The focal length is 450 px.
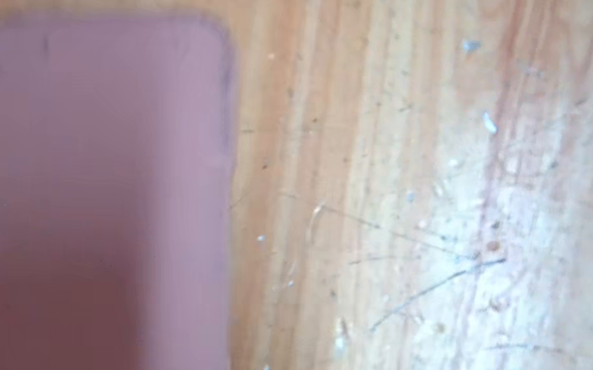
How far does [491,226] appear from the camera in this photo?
12.9cm

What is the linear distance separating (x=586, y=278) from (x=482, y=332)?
26 mm

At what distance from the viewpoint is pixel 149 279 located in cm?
12.4

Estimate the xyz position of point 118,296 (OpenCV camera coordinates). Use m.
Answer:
(-0.053, 0.031, 0.123)

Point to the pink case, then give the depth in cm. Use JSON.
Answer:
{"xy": [92, 271], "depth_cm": 12.3}

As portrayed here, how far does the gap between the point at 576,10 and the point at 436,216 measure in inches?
2.20

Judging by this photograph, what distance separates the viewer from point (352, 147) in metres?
0.130

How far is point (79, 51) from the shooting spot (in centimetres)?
13.0

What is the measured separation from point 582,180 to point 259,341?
8.8cm

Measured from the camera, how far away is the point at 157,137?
128 millimetres

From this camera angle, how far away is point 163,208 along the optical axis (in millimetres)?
126

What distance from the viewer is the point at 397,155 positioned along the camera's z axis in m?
0.130

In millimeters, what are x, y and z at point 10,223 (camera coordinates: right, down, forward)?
(-90, 11, 125)

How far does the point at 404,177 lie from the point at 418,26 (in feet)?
0.121

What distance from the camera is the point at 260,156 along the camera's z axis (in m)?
0.130
